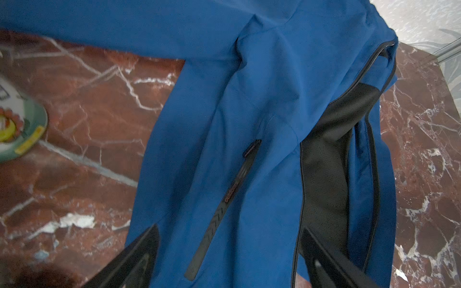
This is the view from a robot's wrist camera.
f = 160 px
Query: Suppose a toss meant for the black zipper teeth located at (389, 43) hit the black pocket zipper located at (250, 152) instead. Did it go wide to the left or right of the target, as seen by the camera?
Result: left
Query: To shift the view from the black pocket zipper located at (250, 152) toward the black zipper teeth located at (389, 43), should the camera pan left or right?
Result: right
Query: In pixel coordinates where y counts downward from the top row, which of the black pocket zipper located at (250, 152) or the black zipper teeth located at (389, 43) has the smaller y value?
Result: the black zipper teeth
